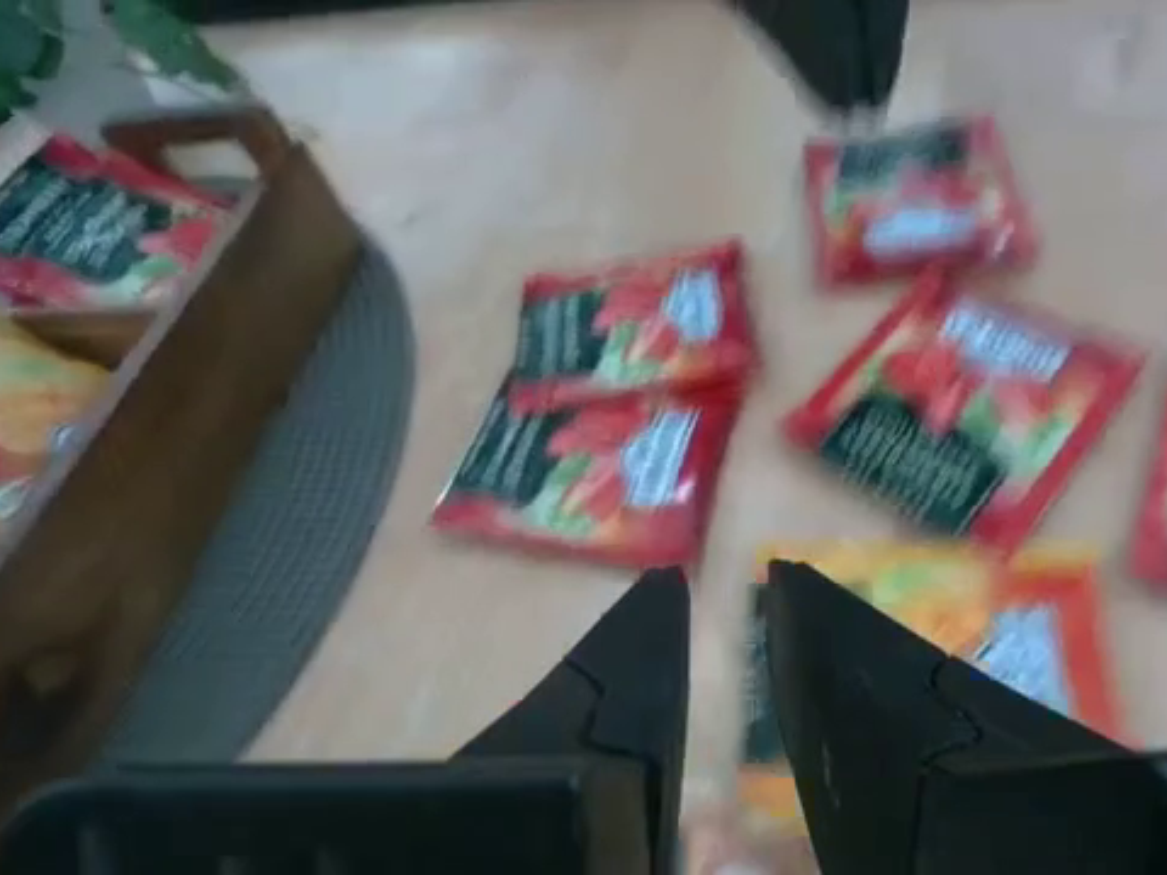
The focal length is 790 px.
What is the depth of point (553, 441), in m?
0.226
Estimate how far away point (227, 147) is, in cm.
28.3
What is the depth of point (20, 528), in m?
0.186
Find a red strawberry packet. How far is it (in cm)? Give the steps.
Position in the image: (961, 411)
Endpoints: (873, 333), (1074, 470)
Size in the image = sqrt((1074 - 873)**2 + (470 - 333)**2) = 243 px
Real size ~ 6.4 cm
Depth = focal length * real size / size in the image = 790 * 6.4 / 243 = 20.8 cm
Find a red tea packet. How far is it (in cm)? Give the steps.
Position in the image: (917, 205)
Endpoints: (811, 211), (1014, 188)
Size in the image = sqrt((1014 - 811)**2 + (211 - 188)**2) = 204 px
Real size ~ 6.4 cm
Depth = focal length * real size / size in the image = 790 * 6.4 / 204 = 24.8 cm
